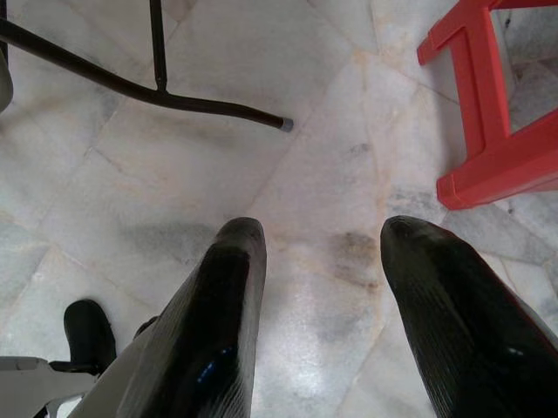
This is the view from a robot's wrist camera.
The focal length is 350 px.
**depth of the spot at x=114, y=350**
62 cm

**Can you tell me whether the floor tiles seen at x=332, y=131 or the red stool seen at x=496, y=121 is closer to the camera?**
the red stool

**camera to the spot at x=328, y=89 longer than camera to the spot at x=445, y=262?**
yes

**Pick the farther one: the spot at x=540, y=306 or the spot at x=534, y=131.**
the spot at x=540, y=306

